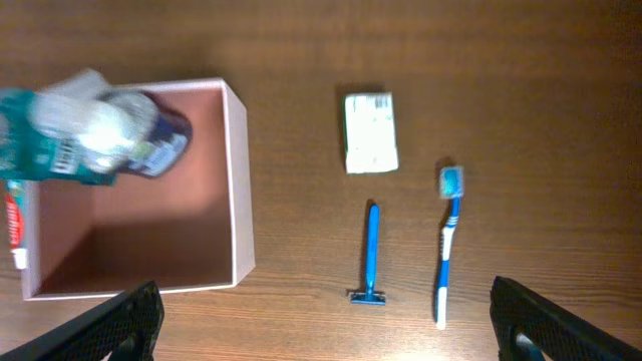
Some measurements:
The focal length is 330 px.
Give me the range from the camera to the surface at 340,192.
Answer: around 39 centimetres
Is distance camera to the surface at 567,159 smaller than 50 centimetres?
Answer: yes
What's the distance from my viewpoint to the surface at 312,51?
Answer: around 41 centimetres
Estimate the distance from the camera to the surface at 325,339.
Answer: around 38 centimetres
